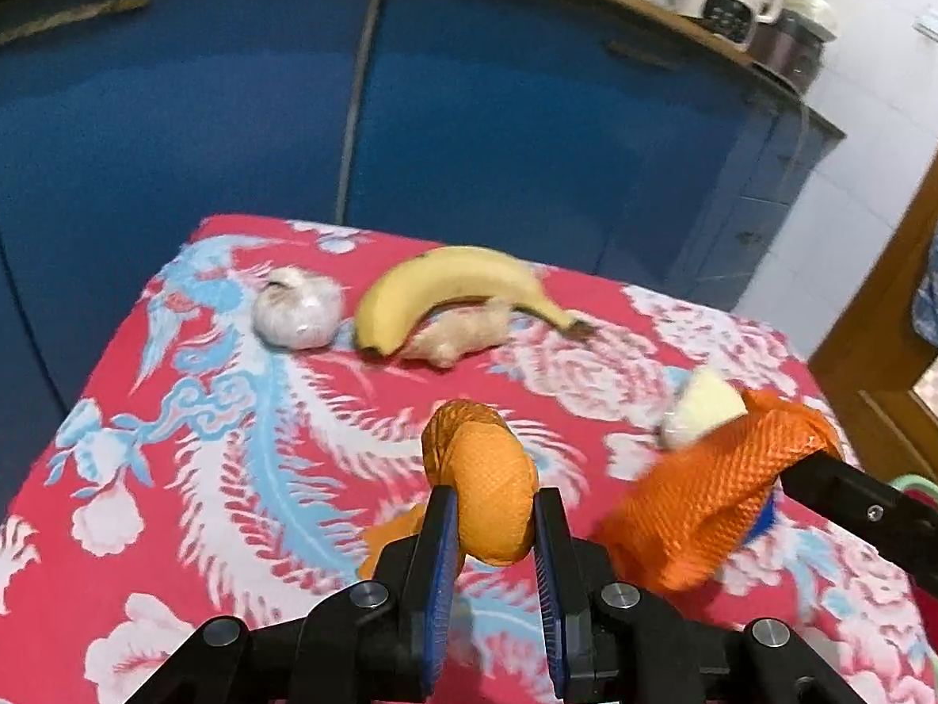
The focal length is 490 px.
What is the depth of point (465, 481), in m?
0.120
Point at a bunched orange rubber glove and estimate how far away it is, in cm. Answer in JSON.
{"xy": [492, 483], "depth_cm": 11.8}
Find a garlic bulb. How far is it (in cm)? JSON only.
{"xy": [298, 312], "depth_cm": 25.2}
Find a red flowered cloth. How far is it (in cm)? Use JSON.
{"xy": [211, 467], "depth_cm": 20.2}
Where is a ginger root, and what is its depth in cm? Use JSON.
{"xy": [464, 332], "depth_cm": 29.2}
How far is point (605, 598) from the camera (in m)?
0.078
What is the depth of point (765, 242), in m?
1.212
